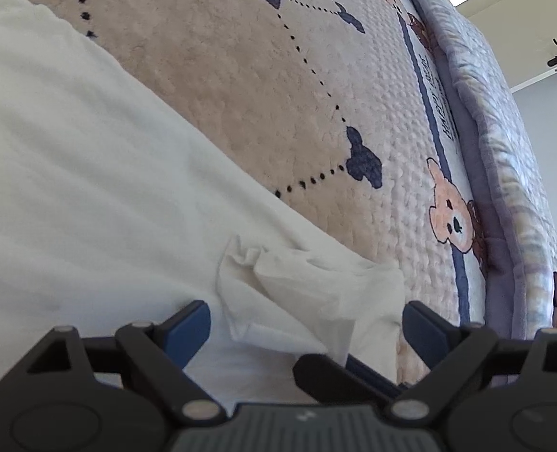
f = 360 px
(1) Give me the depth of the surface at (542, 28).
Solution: Around 1494 mm
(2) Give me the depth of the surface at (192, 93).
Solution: Around 209 mm
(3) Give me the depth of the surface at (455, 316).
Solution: Around 363 mm
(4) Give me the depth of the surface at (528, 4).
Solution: Around 1590 mm
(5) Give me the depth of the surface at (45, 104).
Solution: Around 132 mm
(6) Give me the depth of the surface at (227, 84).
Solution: Around 234 mm
